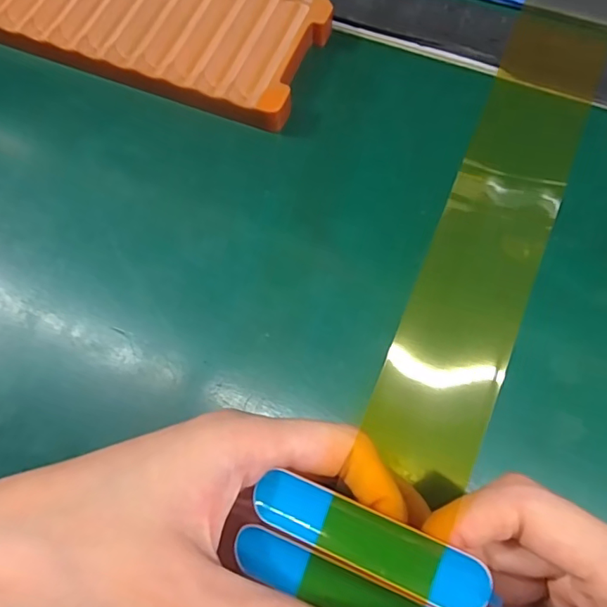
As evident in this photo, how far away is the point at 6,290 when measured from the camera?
0.686 ft

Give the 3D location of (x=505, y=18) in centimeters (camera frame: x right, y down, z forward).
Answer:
(10.2, -14.4, 24.9)

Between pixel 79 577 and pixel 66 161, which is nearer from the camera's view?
pixel 79 577

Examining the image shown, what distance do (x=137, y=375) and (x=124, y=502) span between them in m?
0.079

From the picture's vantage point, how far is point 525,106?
23.1 cm

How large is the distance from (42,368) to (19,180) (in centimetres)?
9.1

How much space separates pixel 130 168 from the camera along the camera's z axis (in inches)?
9.10

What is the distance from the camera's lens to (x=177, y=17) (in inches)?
9.45

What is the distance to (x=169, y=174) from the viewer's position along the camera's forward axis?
0.230 meters

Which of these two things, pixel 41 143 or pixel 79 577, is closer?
pixel 79 577

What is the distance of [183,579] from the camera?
0.119 meters

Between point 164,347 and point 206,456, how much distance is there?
78 mm

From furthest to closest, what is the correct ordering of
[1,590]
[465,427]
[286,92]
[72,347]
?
[286,92] → [72,347] → [465,427] → [1,590]

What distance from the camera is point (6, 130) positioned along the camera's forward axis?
23.3 centimetres

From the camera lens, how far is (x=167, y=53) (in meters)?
0.232

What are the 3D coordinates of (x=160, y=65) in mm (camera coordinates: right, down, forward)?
(-67, -111, 229)

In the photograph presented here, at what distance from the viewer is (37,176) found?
8.97 inches

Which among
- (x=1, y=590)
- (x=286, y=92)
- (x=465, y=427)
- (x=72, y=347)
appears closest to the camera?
(x=1, y=590)

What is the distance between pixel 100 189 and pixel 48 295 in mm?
53

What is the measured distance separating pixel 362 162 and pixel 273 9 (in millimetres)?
92

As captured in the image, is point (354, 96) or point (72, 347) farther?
point (354, 96)

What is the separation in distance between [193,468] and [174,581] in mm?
24

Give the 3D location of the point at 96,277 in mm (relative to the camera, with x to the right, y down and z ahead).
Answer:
(-86, -11, 210)
